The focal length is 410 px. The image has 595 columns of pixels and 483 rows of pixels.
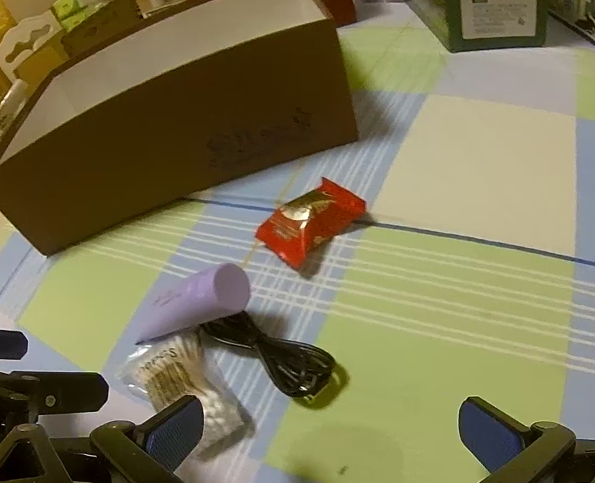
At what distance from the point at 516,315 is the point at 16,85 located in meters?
1.317

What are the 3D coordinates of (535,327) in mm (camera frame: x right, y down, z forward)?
(138, 47, 210)

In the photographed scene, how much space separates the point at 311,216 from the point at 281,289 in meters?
0.053

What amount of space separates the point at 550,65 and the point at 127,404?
518 mm

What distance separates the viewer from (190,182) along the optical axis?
1.182 ft

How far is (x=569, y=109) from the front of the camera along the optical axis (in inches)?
12.70

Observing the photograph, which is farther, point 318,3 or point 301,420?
point 318,3

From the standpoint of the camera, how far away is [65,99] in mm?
493

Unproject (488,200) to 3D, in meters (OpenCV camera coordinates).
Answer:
(0.136, -0.033, 0.278)

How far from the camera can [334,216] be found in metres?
0.288

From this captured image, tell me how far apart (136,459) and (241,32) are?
52.4 centimetres

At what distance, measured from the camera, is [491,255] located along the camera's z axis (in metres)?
0.249

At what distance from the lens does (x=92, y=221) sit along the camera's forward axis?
368mm

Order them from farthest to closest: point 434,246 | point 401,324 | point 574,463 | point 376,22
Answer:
point 376,22, point 434,246, point 401,324, point 574,463

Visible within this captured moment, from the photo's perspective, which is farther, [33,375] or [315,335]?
[315,335]

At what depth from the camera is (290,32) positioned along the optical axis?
27.4 centimetres

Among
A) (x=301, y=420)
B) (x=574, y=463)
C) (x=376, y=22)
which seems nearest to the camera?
(x=574, y=463)

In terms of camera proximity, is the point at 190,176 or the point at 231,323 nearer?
the point at 231,323

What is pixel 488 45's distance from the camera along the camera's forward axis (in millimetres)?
413

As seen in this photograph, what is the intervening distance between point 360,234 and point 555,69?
316 mm

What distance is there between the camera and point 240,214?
1.114 feet

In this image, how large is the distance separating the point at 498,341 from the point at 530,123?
219 millimetres

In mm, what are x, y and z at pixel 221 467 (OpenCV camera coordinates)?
(-45, 125, 207)
